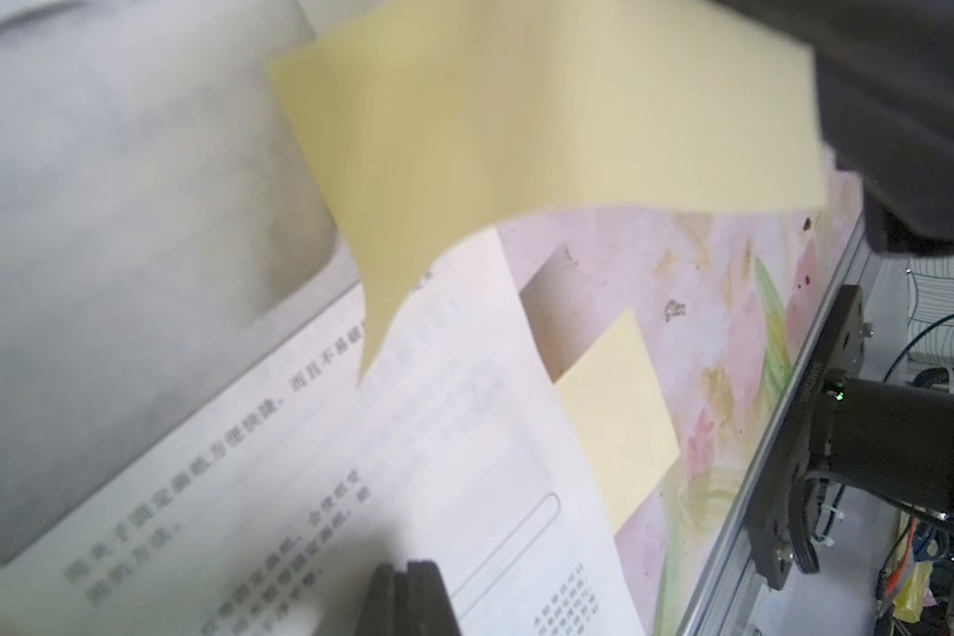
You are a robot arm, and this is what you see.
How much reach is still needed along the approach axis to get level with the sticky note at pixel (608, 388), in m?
0.07 meters.

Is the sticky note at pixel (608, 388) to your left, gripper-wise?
No.

